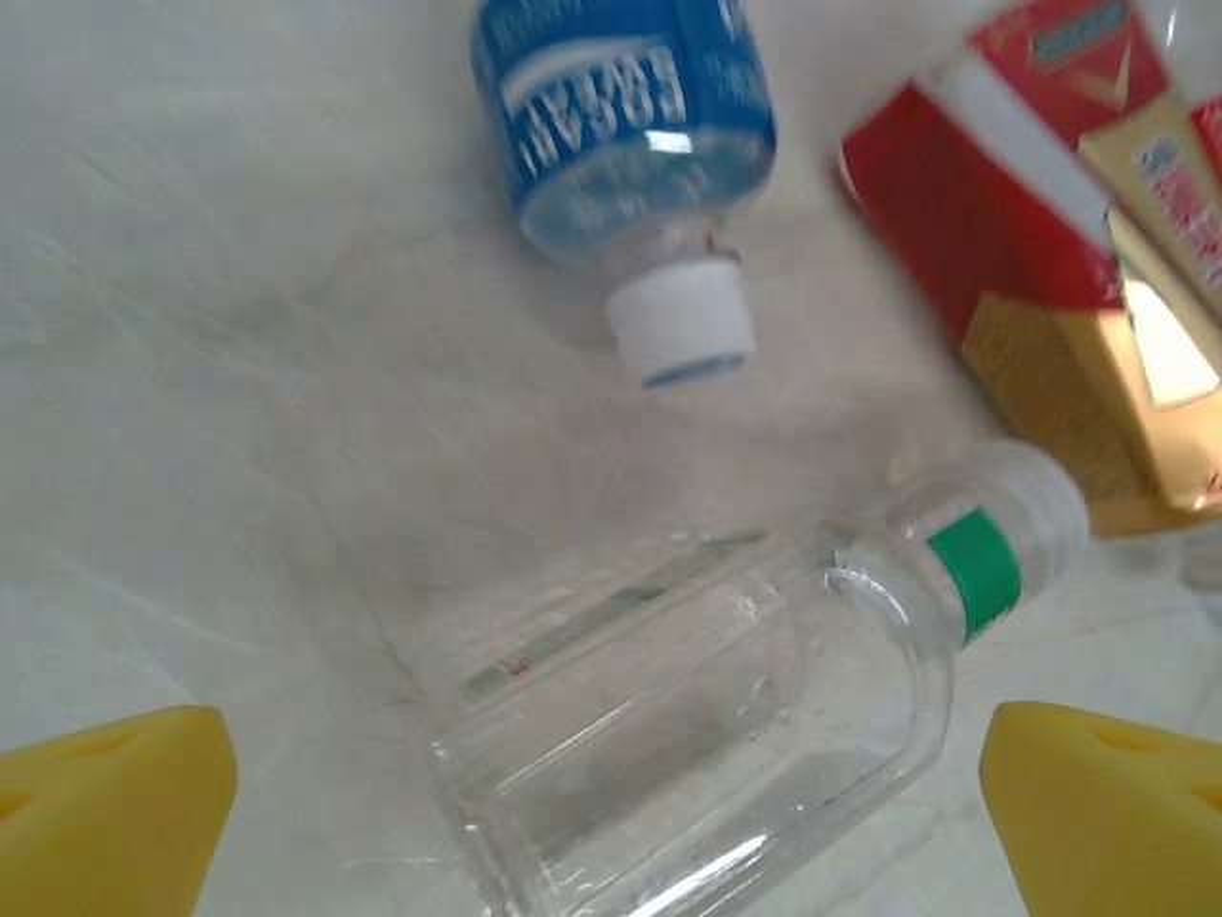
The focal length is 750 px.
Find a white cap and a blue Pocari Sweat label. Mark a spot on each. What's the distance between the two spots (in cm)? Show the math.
White cap: at (680, 319), depth ≈ 15.8 cm
Blue Pocari Sweat label: at (579, 77), depth ≈ 14.5 cm
Gap across the image ≈ 4.9 cm
Depth gap = 15.8 - 14.5 = 1.3 cm
Straight-line distance = sqrt(gap across the image^2 + depth gap^2) = sqrt(4.9^2 + 1.3^2) = 5.1 cm
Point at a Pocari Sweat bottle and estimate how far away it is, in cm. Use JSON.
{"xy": [631, 109], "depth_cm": 14.3}
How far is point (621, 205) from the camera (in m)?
0.15
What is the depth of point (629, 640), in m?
0.19
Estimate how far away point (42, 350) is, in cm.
16.1
